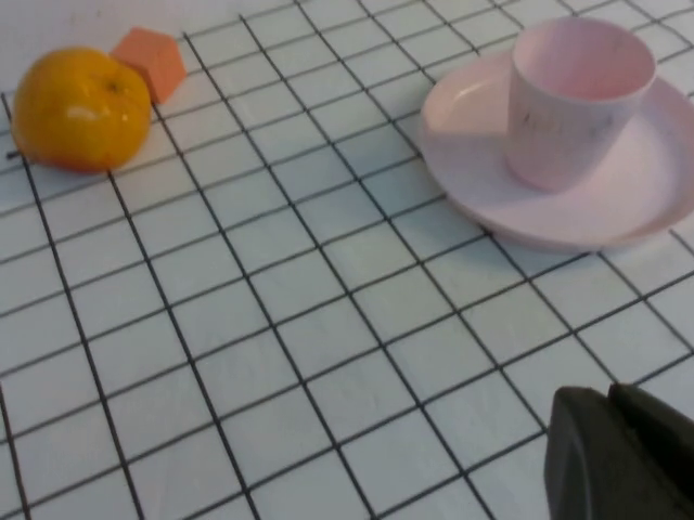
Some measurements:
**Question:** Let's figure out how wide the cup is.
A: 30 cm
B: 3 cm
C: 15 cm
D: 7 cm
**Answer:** D: 7 cm

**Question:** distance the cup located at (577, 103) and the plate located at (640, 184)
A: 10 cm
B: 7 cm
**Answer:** A: 10 cm

